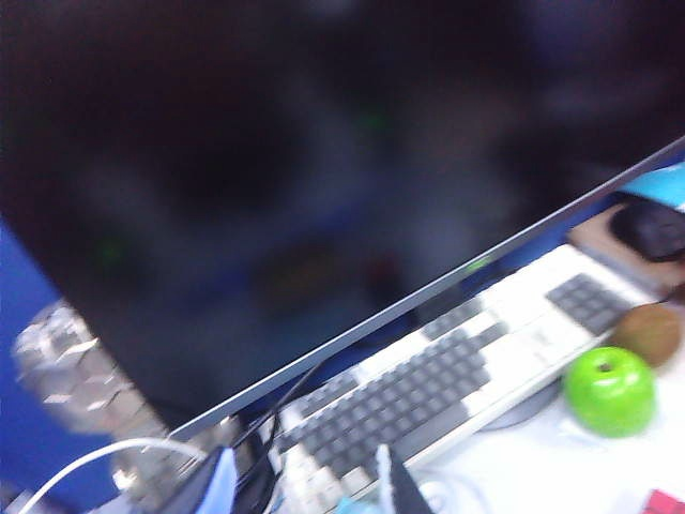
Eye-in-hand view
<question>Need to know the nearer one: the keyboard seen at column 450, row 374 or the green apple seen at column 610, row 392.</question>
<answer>The green apple is closer to the camera.</answer>
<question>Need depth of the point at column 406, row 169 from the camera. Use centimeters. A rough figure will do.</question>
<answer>Its depth is about 37 centimeters.</answer>
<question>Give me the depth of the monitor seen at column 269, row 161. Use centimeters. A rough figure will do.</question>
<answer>Close to 32 centimeters.</answer>
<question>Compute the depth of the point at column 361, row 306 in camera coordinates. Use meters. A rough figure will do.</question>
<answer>That's 0.42 meters.</answer>
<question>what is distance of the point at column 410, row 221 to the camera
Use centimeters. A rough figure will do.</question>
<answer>It's roughly 40 centimeters from the lens.</answer>
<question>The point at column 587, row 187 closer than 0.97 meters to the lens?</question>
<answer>yep</answer>
